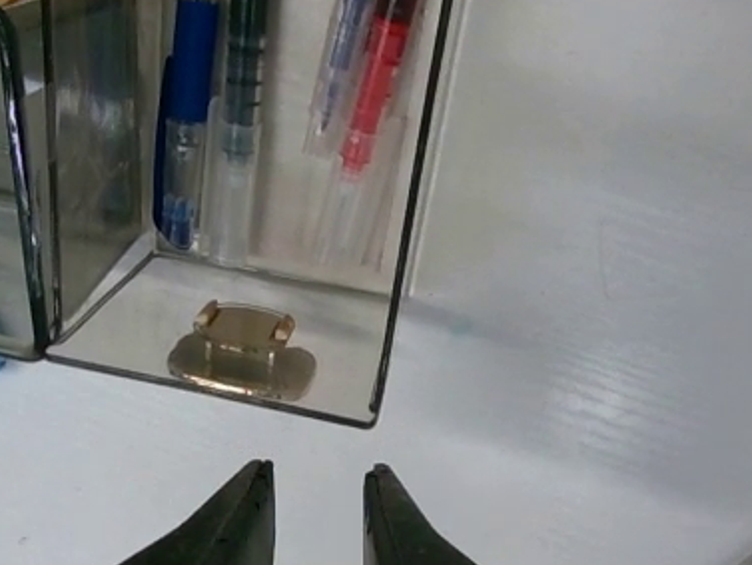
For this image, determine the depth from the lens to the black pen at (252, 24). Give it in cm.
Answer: The estimated depth of the black pen at (252, 24) from the camera is 19.2 centimetres.
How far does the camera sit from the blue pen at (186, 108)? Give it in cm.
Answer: In camera coordinates, the blue pen at (186, 108) has a depth of 20.4 centimetres.
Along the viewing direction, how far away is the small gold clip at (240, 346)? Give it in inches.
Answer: Seen from the camera, the small gold clip at (240, 346) lies at a depth of 8.0 inches.
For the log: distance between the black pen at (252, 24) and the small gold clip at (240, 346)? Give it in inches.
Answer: Between the black pen at (252, 24) and the small gold clip at (240, 346), the distance is 3.1 inches.
